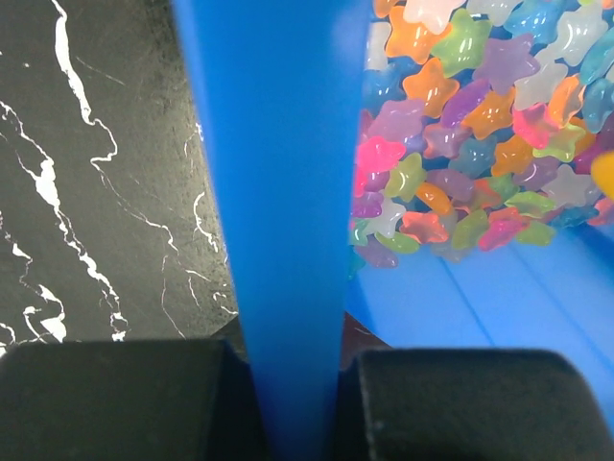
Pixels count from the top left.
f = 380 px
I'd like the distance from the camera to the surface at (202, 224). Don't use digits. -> Twenty-three centimetres.
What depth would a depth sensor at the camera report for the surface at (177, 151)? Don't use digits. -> Twenty-one centimetres.
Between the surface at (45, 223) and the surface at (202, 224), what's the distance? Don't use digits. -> Nine centimetres.
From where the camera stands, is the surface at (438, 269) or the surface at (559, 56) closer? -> The surface at (559, 56).
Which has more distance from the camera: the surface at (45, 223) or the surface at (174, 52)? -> The surface at (45, 223).
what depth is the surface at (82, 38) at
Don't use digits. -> Eighteen centimetres.
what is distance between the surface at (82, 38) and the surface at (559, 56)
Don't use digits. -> Twenty-one centimetres.
